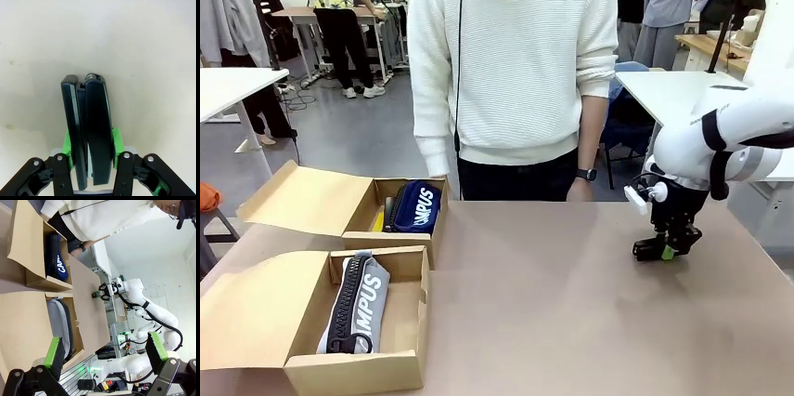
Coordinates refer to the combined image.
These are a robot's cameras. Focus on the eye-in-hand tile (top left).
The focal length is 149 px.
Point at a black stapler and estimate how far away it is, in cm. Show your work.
Pixel: (88, 130)
Opposite edges: (69, 133), (111, 126)
Size in pixels = √((111 - 69)² + (133 - 126)²) = 43 px
Actual size ≈ 3.5 cm
Depth = focal length × actual size / size in pixels = 149 × 3.5 / 43 = 12.1 cm
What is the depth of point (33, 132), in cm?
16.9
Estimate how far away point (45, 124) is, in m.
0.164
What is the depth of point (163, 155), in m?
0.172
